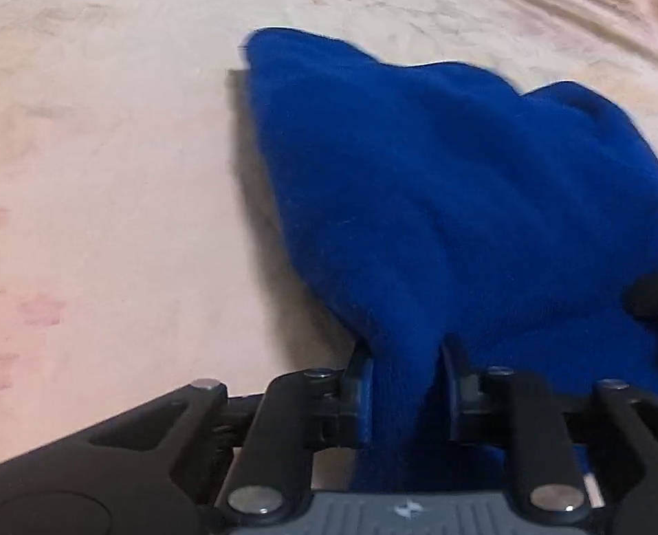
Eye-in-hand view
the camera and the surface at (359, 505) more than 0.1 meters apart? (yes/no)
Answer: No.
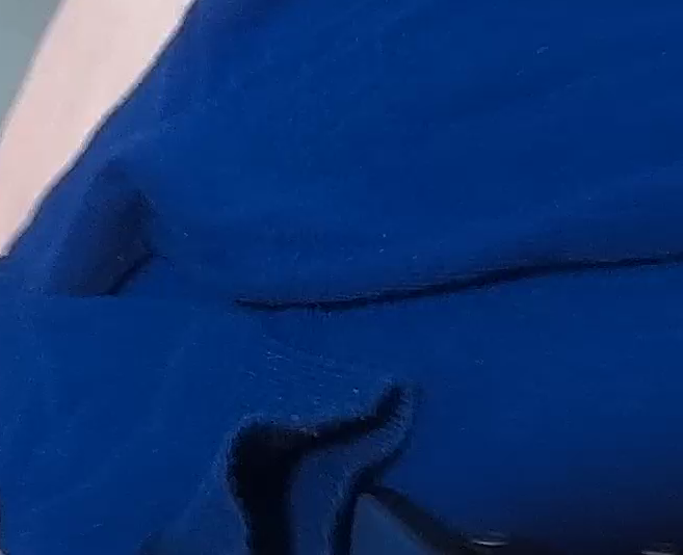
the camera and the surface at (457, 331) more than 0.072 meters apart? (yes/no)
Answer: Yes.
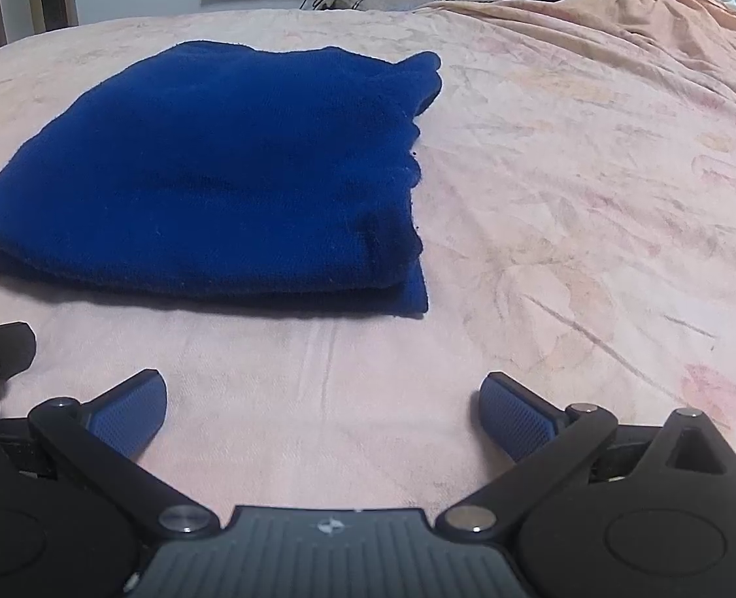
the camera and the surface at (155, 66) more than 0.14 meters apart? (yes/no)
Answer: Yes.
